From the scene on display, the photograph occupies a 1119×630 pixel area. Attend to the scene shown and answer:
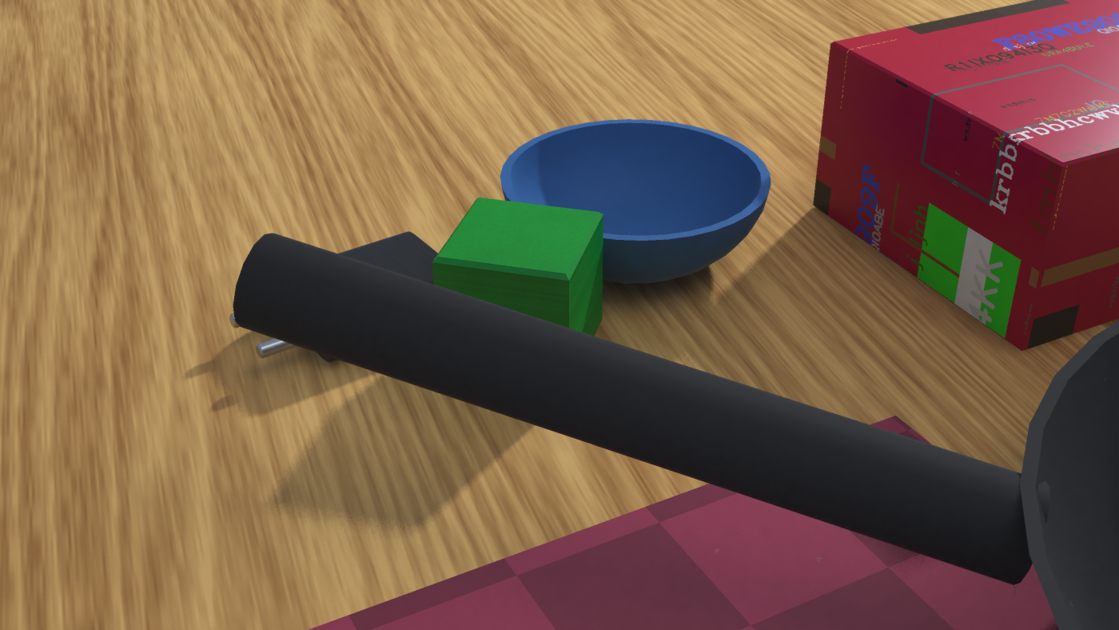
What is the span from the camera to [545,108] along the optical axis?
0.536 m

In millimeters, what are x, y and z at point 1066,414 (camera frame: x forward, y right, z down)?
(289, 111, 22)

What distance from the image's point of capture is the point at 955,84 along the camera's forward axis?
0.399 m

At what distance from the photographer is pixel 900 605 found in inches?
11.73

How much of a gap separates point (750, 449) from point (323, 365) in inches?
6.20

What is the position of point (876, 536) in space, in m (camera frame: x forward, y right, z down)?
(0.270, 0.065, 0.045)

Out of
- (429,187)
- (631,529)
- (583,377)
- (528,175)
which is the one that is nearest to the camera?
(583,377)

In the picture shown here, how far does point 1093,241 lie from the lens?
375mm

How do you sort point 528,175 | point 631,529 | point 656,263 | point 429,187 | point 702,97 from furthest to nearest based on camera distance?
point 702,97
point 429,187
point 528,175
point 656,263
point 631,529

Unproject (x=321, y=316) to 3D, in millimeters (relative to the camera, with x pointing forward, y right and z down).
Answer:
(280, -50, 0)

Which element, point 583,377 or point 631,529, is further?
point 631,529

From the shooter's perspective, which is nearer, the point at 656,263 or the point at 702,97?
the point at 656,263

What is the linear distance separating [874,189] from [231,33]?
0.323 m

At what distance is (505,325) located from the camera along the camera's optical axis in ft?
0.909

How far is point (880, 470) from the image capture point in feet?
0.864

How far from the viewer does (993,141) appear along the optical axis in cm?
37.4

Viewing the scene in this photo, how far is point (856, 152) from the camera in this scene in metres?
0.432

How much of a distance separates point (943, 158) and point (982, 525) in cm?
16.4

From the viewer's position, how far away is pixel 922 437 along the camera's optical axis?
1.147 ft

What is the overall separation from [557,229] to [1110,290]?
6.48 inches

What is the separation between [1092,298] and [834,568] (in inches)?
5.40

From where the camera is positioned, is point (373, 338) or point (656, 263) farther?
point (656, 263)

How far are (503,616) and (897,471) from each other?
93mm
